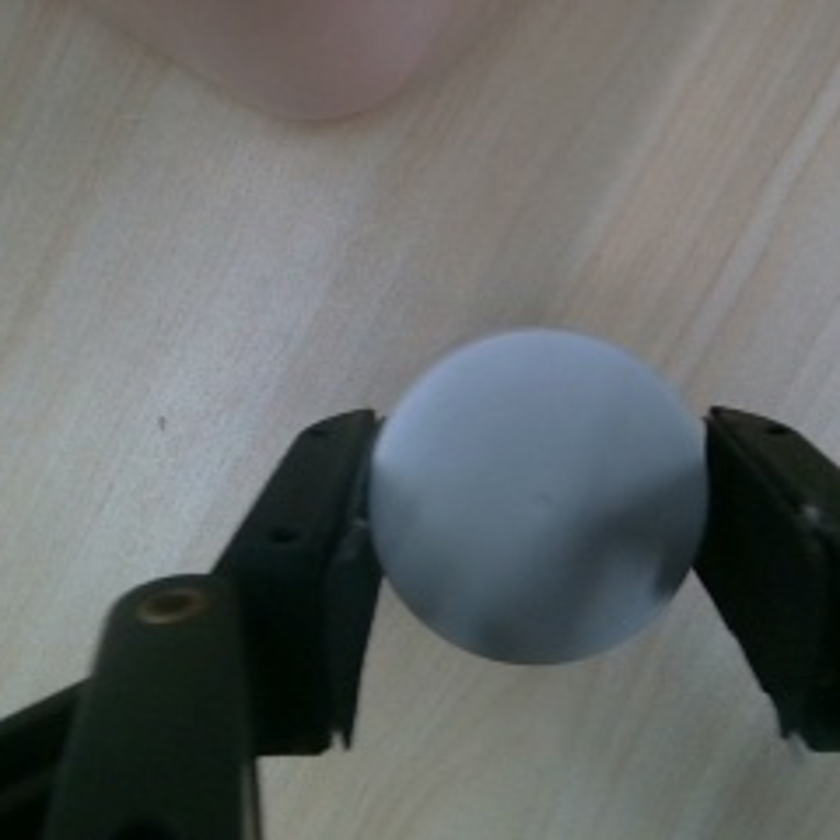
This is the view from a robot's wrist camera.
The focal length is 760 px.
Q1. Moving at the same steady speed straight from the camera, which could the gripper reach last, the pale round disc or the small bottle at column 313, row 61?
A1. the small bottle

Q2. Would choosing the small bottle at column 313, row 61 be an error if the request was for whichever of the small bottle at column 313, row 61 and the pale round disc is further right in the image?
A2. yes

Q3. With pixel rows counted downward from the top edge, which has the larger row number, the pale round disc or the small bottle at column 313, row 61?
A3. the pale round disc

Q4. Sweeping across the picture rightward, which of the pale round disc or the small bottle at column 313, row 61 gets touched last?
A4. the pale round disc

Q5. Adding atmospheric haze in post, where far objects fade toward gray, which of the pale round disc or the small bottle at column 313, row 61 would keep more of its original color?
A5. the pale round disc

